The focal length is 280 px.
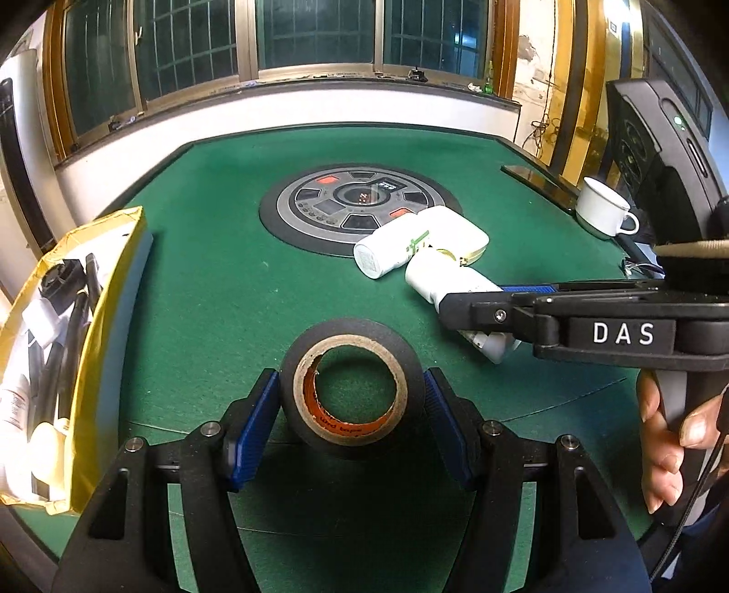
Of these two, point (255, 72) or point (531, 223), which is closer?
point (531, 223)

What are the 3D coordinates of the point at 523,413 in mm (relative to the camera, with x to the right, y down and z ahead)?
(103, 69, 135)

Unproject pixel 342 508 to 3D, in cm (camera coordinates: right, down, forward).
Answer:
(-0.4, 9.9, 10.6)

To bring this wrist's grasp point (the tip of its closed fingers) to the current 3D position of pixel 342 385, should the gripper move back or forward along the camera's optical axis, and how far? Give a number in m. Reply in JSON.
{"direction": "forward", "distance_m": 0.023}

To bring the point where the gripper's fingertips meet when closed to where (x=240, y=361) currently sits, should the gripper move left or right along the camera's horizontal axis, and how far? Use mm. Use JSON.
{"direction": "left", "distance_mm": 69}

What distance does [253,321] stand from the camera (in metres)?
0.184

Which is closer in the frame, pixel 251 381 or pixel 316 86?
pixel 251 381

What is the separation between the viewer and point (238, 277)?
0.705 feet

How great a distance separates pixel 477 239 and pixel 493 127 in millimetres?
1483

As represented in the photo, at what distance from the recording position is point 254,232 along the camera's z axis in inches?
10.25

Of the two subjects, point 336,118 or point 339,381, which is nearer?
point 339,381

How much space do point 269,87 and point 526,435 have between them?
1.446 meters

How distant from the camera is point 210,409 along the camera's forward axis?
0.454ft

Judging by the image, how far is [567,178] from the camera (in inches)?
44.02

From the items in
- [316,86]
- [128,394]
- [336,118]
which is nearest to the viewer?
[128,394]

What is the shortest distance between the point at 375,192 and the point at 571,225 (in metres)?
0.287

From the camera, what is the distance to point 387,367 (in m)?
0.161

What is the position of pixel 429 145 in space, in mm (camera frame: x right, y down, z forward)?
(157, -309, 488)

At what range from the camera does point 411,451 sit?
12.6 centimetres

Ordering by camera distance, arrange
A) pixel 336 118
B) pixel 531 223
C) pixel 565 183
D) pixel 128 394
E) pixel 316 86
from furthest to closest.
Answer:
pixel 336 118
pixel 316 86
pixel 565 183
pixel 531 223
pixel 128 394

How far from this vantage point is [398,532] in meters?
0.097

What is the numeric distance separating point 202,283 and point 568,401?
290 millimetres

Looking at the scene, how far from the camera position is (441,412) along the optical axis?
3.45 inches

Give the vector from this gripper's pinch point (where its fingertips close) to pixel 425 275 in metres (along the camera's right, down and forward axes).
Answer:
(0.045, -0.049, 0.035)

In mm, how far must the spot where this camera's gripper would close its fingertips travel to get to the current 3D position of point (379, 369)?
34

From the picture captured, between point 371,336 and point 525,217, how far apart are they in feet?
1.025

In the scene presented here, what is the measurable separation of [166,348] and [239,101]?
135.0 centimetres
